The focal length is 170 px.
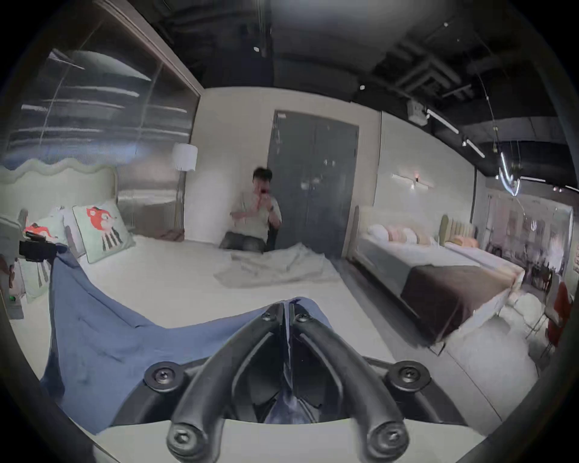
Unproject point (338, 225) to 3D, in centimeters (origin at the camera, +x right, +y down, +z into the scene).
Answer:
(81.5, -11.4, 280.0)

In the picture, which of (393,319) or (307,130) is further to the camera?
(307,130)

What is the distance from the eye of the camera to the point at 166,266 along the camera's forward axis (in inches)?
30.10

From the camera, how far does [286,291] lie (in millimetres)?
744

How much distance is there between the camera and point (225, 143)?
2347 millimetres

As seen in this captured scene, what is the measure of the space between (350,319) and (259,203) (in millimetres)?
1216

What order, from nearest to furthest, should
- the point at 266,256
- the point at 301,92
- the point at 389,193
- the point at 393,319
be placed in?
1. the point at 266,256
2. the point at 393,319
3. the point at 301,92
4. the point at 389,193

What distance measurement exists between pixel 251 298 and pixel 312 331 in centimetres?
64.2

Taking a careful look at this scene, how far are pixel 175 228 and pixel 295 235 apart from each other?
1.777m

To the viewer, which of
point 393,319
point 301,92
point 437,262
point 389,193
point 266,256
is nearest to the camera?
point 266,256

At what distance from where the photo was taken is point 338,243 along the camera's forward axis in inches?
113.23

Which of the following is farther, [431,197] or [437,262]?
[431,197]

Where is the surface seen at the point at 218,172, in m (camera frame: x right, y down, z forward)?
(-1.113, -0.938, 2.423)

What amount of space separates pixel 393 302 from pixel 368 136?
102.60 inches

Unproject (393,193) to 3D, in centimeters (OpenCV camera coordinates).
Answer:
(187.4, -71.1, 268.5)

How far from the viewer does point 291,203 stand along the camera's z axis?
265.0 centimetres

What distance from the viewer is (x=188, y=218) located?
250.2 cm

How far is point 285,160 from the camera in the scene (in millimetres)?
2499

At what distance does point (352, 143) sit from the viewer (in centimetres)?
249.6

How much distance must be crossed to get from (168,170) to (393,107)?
4070 millimetres

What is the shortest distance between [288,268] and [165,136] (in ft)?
7.716

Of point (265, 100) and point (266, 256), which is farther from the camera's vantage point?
point (265, 100)

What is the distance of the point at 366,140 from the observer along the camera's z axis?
2490 millimetres
